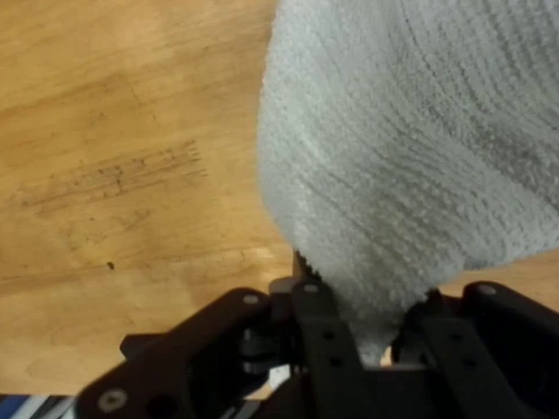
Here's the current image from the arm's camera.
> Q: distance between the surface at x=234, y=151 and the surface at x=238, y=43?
approx 5 cm
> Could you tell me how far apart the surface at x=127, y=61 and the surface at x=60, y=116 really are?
Just about 6 cm.
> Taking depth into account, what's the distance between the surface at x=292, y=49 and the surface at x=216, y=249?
That's roughly 15 cm.
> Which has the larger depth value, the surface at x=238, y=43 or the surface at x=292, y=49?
The surface at x=238, y=43 lies farther out.
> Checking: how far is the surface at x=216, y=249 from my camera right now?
Its depth is about 25 cm.
